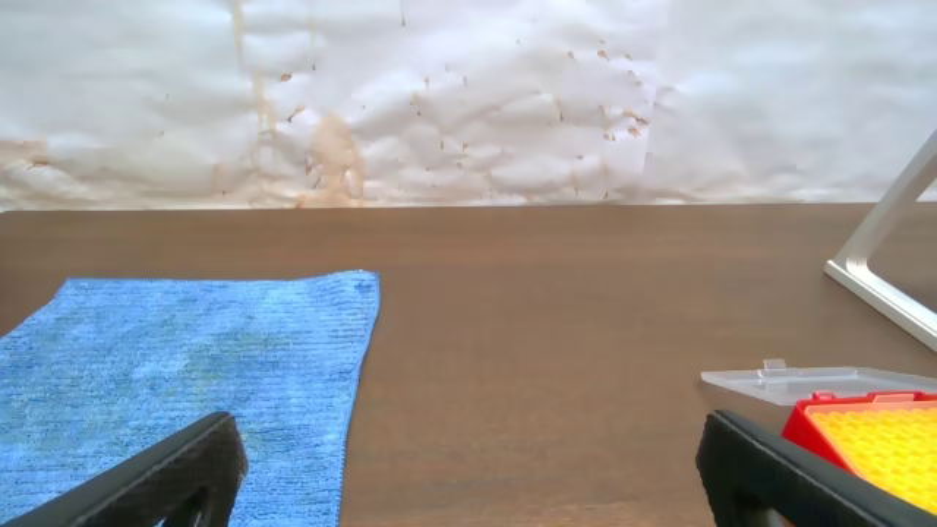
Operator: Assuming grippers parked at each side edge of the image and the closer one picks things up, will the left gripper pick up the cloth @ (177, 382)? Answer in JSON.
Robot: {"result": "yes"}
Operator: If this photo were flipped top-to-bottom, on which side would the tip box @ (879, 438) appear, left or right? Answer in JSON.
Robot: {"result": "right"}
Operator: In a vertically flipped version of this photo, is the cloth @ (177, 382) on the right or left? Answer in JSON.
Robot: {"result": "left"}
